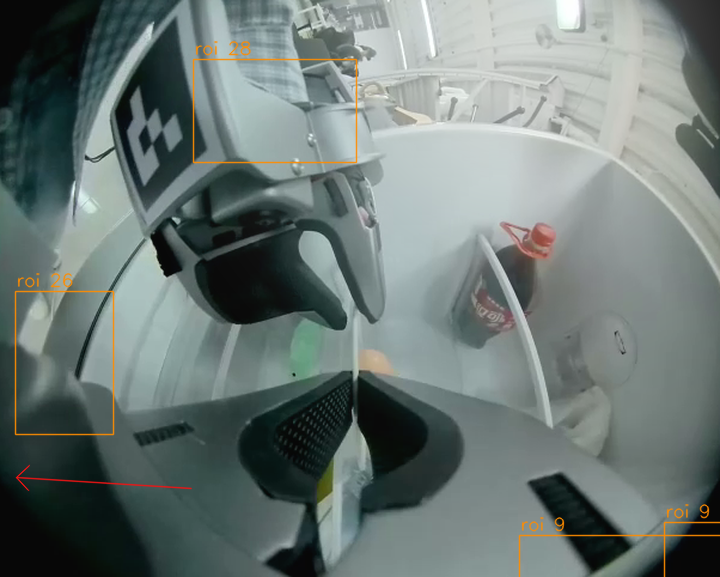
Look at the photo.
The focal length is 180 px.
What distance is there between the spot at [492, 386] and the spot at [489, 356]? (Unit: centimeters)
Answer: about 7.2 cm
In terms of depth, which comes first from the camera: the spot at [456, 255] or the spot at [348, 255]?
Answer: the spot at [348, 255]
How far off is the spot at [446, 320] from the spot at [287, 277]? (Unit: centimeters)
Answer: about 43.6 cm
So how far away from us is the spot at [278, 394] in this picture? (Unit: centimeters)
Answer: about 5.9 cm
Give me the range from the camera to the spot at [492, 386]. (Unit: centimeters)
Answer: about 33.4 cm
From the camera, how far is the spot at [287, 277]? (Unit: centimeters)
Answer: about 12.3 cm
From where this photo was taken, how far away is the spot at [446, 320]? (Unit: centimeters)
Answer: about 44.6 cm
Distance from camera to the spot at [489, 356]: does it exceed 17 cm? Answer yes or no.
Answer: yes
